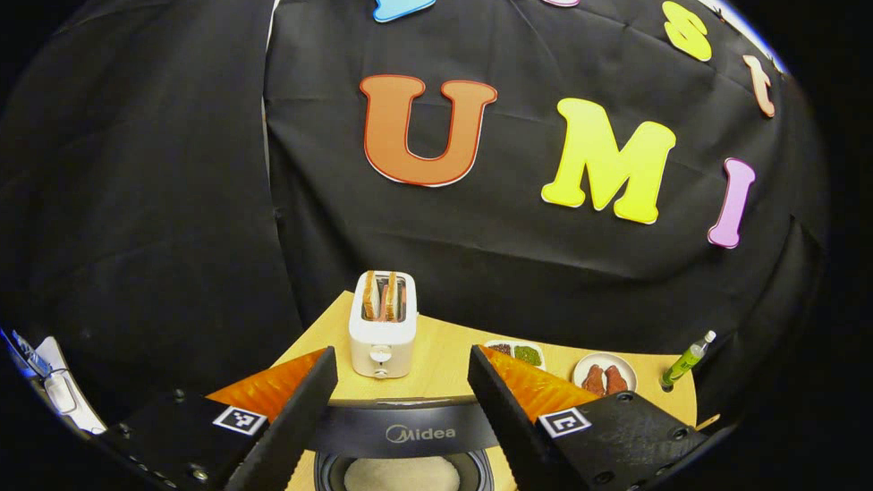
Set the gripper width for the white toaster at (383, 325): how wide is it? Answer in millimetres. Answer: I'd put it at 113 mm.
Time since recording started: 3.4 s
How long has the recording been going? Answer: 3.4 seconds
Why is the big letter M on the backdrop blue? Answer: It isn't blue; the M is yellow.
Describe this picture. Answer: A two-fingered gripper with orange pads faces a wooden table holding a toaster with bread, some dishes of food and a bottle, in front of a dark backdrop with colorful letters.
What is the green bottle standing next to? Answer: The green bottle is next to a plate holding reddish-brown pieces of food.
